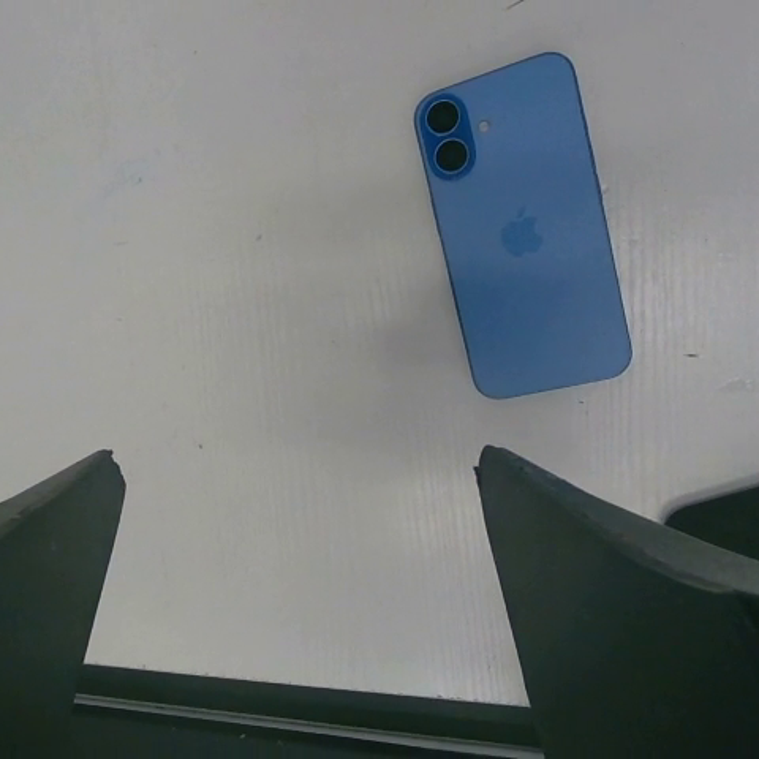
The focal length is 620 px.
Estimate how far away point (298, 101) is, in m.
0.306
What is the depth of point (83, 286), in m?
0.362
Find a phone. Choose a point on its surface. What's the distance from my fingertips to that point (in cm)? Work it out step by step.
Where the fingertips would meet: pixel (299, 460), depth ≈ 14.9 cm
Phone: pixel (516, 190), depth ≈ 27.7 cm
Ahead = object depth - fingertip depth = 27.7 - 14.9 = 12.8 cm
Right of the fingertips ≈ 9.6 cm
Down from the fingertips ≈ -10.7 cm
Distance = sqrt(ahead^2 + right^2 + down^2) = sqrt(12.8^2 + 9.6^2 + (-10.7)^2) = 19.2 cm
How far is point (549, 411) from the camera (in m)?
0.294
